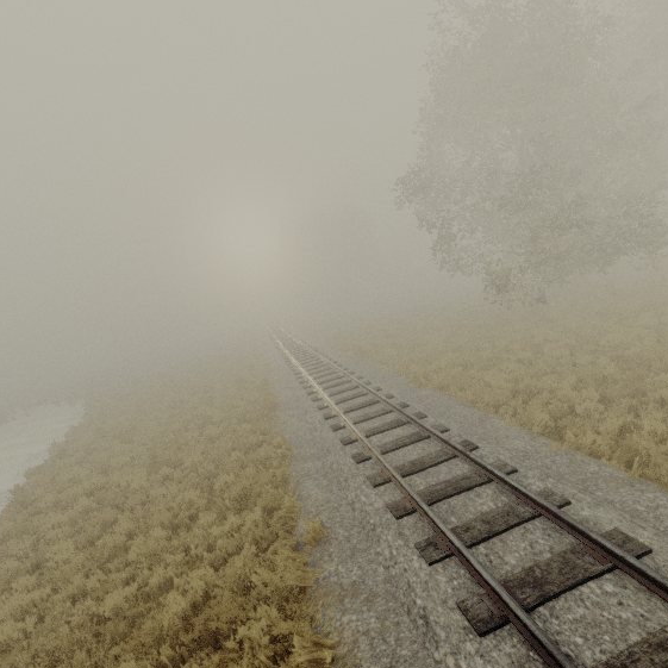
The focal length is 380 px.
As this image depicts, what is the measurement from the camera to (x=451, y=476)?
7349 millimetres

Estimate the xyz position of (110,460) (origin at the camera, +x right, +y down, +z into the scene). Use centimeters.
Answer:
(-837, 476, 1423)

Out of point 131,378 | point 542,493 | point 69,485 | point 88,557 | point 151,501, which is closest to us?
point 542,493

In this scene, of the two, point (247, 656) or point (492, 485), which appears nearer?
point (247, 656)

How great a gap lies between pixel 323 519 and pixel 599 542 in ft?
15.0

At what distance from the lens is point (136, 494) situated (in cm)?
1062

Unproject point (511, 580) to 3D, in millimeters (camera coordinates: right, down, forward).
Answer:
(2250, 3127, 4650)

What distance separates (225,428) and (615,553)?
43.8 feet

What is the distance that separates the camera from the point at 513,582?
4607 mm

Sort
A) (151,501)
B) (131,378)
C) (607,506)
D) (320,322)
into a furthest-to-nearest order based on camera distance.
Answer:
(320,322) → (131,378) → (151,501) → (607,506)

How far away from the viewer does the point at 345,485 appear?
824cm

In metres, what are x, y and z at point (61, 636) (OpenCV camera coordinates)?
(-4.56, 5.07, 6.24)

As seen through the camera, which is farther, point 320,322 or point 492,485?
point 320,322

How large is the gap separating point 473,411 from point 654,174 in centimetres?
2561

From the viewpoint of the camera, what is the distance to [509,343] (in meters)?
17.9

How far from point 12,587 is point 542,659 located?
1046 centimetres

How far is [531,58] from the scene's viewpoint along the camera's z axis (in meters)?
19.9

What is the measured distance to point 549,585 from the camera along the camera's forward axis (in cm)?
445

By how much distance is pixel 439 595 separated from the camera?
15.6ft

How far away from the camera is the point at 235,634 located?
17.9 ft

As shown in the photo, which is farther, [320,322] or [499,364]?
[320,322]
